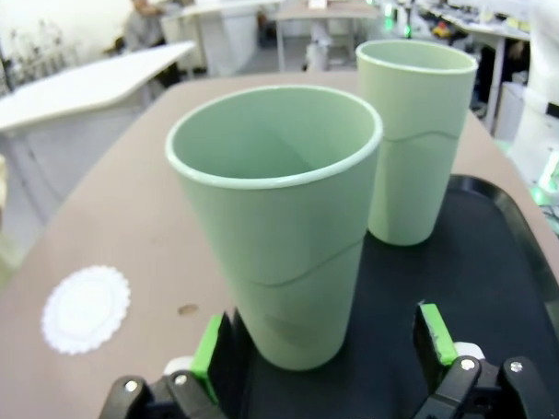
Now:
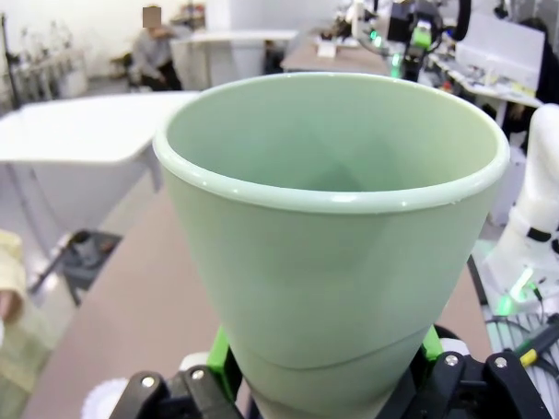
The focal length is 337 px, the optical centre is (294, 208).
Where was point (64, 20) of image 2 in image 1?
[52, 19]
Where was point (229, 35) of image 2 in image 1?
[219, 6]
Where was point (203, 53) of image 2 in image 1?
[194, 27]
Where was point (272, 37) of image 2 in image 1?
[262, 2]
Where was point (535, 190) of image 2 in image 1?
[546, 65]
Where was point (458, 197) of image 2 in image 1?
moved
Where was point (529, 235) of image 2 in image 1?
[548, 112]
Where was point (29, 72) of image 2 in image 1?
[22, 73]
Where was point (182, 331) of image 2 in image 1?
[168, 209]
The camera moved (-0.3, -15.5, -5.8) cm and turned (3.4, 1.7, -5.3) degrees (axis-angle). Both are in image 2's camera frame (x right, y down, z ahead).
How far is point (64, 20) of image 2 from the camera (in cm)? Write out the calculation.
Same point in image 1: (52, 19)
Lens distortion: too large to triangulate
Depth ≈ 379.5 cm
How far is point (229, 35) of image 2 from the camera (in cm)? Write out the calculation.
Same point in image 1: (219, 6)
Lens distortion: too large to triangulate
Depth ≈ 282.6 cm
